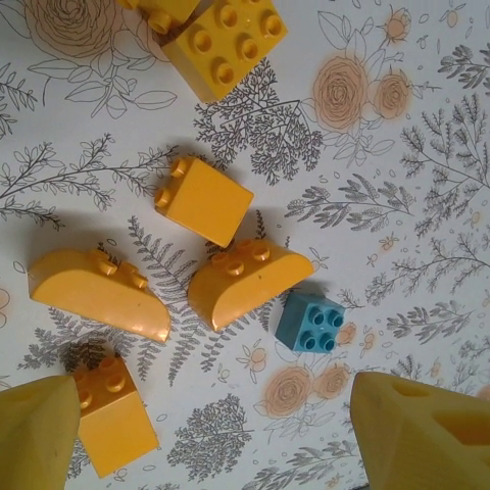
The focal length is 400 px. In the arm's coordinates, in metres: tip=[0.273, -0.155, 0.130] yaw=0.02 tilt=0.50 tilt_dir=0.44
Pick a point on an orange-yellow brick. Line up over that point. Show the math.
Orange-yellow brick: pixel (116, 433)
Going straight down, the gripper lands at: (123, 282)
Offset right in the image ~ -0.007 m
Offset up in the image ~ -0.075 m
Image right, in the arm's axes = (cos(yaw), sin(yaw)) = (cos(0.02), sin(0.02)) = (1.000, 0.020)
Image up, in the arm's axes = (-sin(yaw), cos(yaw)) = (-0.020, 1.000)
Move = offset right * image right + offset up * image up = -0.007 * (1.000, 0.020) + (-0.075) * (-0.020, 1.000) = (-0.005, -0.075) m
Goal = tip + move = (0.273, -0.155) + (-0.005, -0.075) = (0.268, -0.230) m
Length of the move = sqrt((-0.005)**2 + (-0.075)**2) = 0.075 m
Lined up before moving (within 0.02 m)? 0.075 >= 0.02, so no
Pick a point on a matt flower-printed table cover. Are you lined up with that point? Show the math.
Matt flower-printed table cover: pixel (35, 117)
Going straight down, the gripper lands at: (123, 282)
Offset right in the image ~ -0.026 m
Offset up in the image ~ 0.068 m
Image right, in the arm's axes = (cos(yaw), sin(yaw)) = (cos(0.02), sin(0.02)) = (1.000, 0.020)
Image up, in the arm's axes = (-sin(yaw), cos(yaw)) = (-0.020, 1.000)
Move = offset right * image right + offset up * image up = -0.026 * (1.000, 0.020) + 0.068 * (-0.020, 1.000) = (-0.027, 0.067) m
Goal = tip + move = (0.273, -0.155) + (-0.027, 0.067) = (0.246, -0.088) m
Length of the move = sqrt((-0.027)**2 + 0.067**2) = 0.072 m
Lined up (within 0.02 m)? 0.072 >= 0.02, so no
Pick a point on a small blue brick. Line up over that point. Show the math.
Small blue brick: pixel (311, 321)
Going straight down, the gripper lands at: (123, 282)
Offset right in the image ~ 0.111 m
Offset up in the image ~ -0.046 m
Image right, in the arm's axes = (cos(yaw), sin(yaw)) = (cos(0.02), sin(0.02)) = (1.000, 0.020)
Image up, in the arm's axes = (-sin(yaw), cos(yaw)) = (-0.020, 1.000)
Move = offset right * image right + offset up * image up = 0.111 * (1.000, 0.020) + (-0.046) * (-0.020, 1.000) = (0.112, -0.044) m
Goal = tip + move = (0.273, -0.155) + (0.112, -0.044) = (0.385, -0.199) m
Length of the move = sqrt(0.112**2 + (-0.044)**2) = 0.120 m
Lined up before moving (within 0.02 m)? 0.120 >= 0.02, so no
